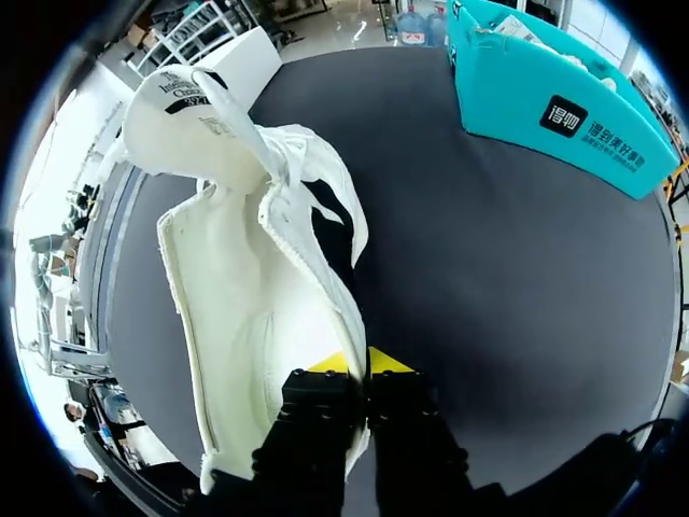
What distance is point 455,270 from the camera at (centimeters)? Point 455,270 sits about 21.0 centimeters away.
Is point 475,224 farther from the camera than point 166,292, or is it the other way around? Looks like point 166,292.
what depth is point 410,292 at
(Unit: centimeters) Close to 21.5 centimeters.
